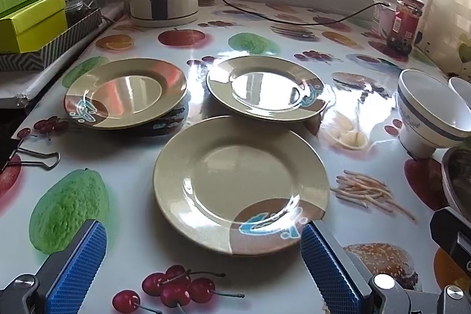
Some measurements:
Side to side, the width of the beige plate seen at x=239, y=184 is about 147 mm.
